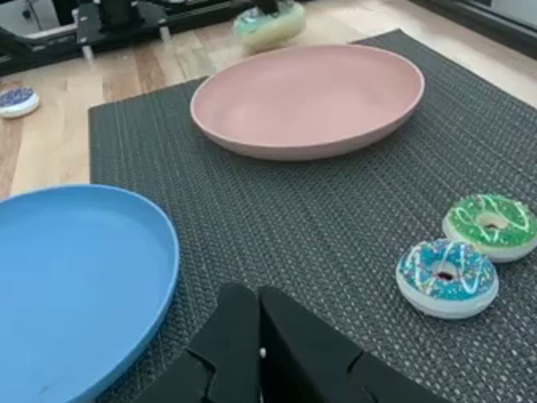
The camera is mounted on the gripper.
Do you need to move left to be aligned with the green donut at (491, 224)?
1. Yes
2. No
2
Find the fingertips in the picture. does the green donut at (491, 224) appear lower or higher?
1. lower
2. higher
2
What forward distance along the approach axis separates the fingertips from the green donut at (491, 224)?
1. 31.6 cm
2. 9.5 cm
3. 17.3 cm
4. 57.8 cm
3
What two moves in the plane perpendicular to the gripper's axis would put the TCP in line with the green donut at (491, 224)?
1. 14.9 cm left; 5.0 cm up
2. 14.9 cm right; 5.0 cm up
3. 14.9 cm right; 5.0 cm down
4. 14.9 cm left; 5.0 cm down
3
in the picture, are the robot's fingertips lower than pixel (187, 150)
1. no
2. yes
2
